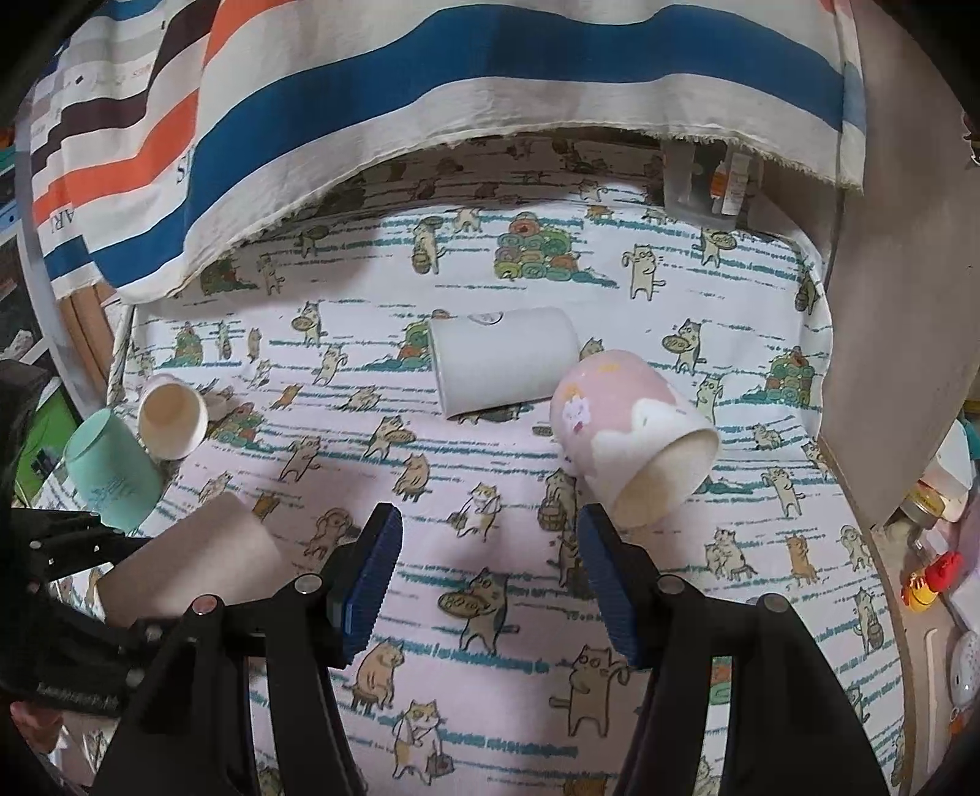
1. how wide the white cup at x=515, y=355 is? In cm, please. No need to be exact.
7
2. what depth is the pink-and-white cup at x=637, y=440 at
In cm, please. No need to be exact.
18
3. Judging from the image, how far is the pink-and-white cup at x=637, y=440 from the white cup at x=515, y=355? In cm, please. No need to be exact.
12
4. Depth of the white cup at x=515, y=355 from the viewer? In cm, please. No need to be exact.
28
